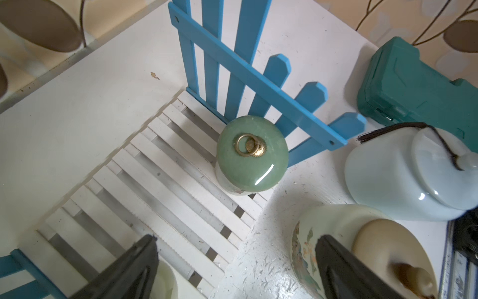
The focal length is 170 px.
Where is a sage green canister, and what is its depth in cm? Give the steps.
Location: (253, 153)
Edges: (248, 194), (256, 116)
Span in the image = √((256 − 248)² + (194 − 116)²) = 78 px
Real span ≈ 7.8 cm
Distance from the camera = focal length × real span ÷ span in the image = 170 × 7.8 ÷ 78 = 17.0 cm
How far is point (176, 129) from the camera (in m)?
0.264
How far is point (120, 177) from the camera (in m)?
0.231
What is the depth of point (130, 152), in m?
0.238
